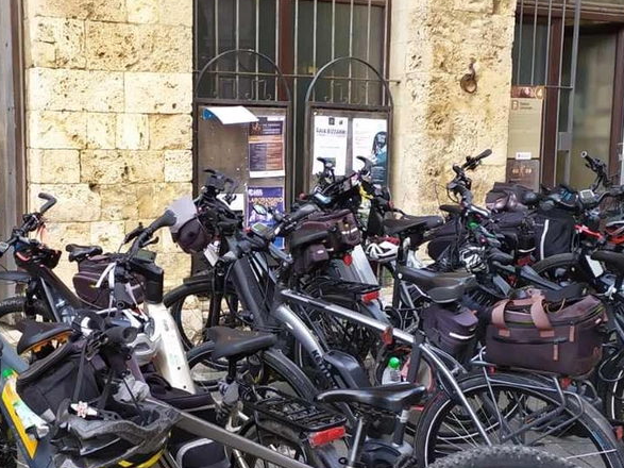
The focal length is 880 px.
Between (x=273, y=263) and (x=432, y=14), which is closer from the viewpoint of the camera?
(x=273, y=263)

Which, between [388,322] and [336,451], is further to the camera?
[388,322]

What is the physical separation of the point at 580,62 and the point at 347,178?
15.3 feet

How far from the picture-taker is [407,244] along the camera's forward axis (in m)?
4.74

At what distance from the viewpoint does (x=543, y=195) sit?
5.25 m

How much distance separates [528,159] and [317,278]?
147 inches

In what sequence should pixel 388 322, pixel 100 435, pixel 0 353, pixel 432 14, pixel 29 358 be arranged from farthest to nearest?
pixel 432 14 > pixel 388 322 > pixel 29 358 > pixel 0 353 > pixel 100 435

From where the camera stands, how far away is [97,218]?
513cm

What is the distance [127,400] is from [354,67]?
483 cm

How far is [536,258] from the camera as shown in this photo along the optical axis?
5185mm

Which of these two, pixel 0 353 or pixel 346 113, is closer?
pixel 0 353

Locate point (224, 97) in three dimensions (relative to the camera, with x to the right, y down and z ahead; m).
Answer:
(-0.59, -0.91, 5.88)

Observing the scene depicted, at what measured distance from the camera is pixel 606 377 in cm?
352

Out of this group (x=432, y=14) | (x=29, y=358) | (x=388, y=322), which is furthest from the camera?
(x=432, y=14)

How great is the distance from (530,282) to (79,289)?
6.45 feet

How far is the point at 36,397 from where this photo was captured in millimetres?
1972

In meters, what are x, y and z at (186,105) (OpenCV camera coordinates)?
(-0.77, -0.78, 5.37)

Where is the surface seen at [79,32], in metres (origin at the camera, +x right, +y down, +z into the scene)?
(-1.32, -1.14, 4.95)

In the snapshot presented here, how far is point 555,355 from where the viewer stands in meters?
2.92

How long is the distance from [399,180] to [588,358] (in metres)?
3.71

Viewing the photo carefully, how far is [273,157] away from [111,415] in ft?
14.0

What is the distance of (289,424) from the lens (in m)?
2.40

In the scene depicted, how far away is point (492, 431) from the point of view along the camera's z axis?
9.63 feet
